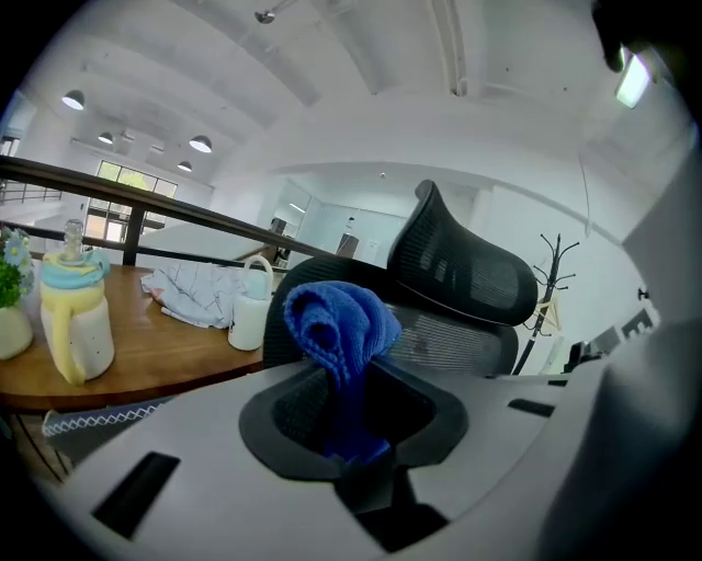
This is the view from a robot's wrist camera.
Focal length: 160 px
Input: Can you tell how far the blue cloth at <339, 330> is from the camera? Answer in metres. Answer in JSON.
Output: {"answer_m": 0.090}
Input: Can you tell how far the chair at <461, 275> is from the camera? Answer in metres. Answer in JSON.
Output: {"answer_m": 0.217}
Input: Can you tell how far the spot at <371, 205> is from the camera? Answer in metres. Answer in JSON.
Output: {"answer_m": 3.605}
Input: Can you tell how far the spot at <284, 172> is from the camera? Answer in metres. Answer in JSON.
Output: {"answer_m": 2.606}
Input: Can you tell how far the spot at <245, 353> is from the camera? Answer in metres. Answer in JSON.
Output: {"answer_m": 0.323}
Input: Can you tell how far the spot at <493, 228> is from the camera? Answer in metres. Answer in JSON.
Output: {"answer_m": 1.093}
